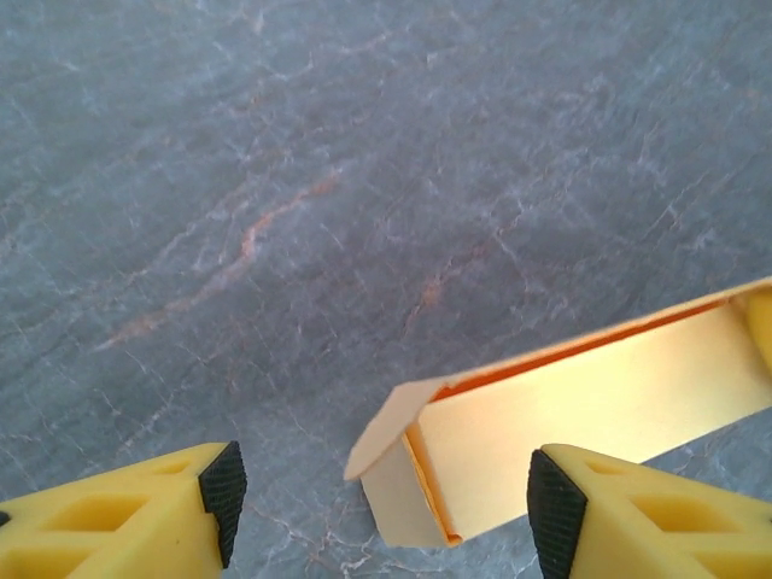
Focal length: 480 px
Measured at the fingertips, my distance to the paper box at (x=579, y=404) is 9.7 centimeters.
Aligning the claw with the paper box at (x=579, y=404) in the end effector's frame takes 6.7 centimeters right and 3.4 centimeters down.
